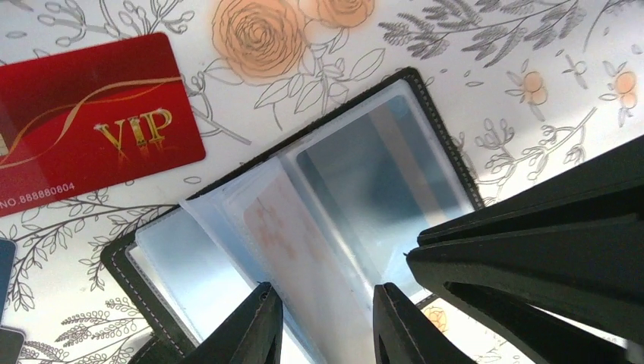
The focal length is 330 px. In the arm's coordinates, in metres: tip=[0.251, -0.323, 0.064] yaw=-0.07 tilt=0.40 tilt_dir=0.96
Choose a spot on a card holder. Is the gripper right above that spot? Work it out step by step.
Card holder: at (367, 174)
Where the gripper would land: (306, 252)
Error right in the image ≈ 0.031 m
Error up in the image ≈ 0.032 m
Image right, in the arm's axes = (cos(yaw), sin(yaw)) = (cos(-0.07), sin(-0.07)) = (0.998, -0.070)
Image up, in the arm's axes = (-sin(yaw), cos(yaw)) = (0.070, 0.998)
Move = error right · image right + error up · image up = 0.031 · (0.998, -0.070) + 0.032 · (0.070, 0.998) = (0.033, 0.030) m
New position = tip + move = (0.251, -0.323) + (0.033, 0.030) = (0.284, -0.293) m
Distance to move = √(0.033² + 0.030²) = 0.045 m
Lined up (within 0.02 m)? 0.045 ≥ 0.02, so no
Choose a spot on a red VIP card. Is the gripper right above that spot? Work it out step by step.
Red VIP card: at (99, 130)
Where the gripper would land: (306, 252)
Error right in the image ≈ -0.081 m
Error up in the image ≈ 0.052 m
Image right, in the arm's axes = (cos(yaw), sin(yaw)) = (cos(-0.07), sin(-0.07)) = (0.998, -0.070)
Image up, in the arm's axes = (-sin(yaw), cos(yaw)) = (0.070, 0.998)
Move = error right · image right + error up · image up = -0.081 · (0.998, -0.070) + 0.052 · (0.070, 0.998) = (-0.077, 0.058) m
New position = tip + move = (0.251, -0.323) + (-0.077, 0.058) = (0.174, -0.265) m
Distance to move = √((-0.077)² + 0.058²) = 0.096 m
Lined up (within 0.02 m)? 0.096 ≥ 0.02, so no
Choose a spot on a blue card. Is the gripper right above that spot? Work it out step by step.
Blue card: at (7, 246)
Where the gripper would land: (306, 252)
Error right in the image ≈ -0.117 m
Error up in the image ≈ 0.008 m
Image right, in the arm's axes = (cos(yaw), sin(yaw)) = (cos(-0.07), sin(-0.07)) = (0.998, -0.070)
Image up, in the arm's axes = (-sin(yaw), cos(yaw)) = (0.070, 0.998)
Move = error right · image right + error up · image up = -0.117 · (0.998, -0.070) + 0.008 · (0.070, 0.998) = (-0.116, 0.016) m
New position = tip + move = (0.251, -0.323) + (-0.116, 0.016) = (0.135, -0.307) m
Distance to move = √((-0.116)² + 0.016²) = 0.117 m
Lined up (within 0.02 m)? 0.117 ≥ 0.02, so no
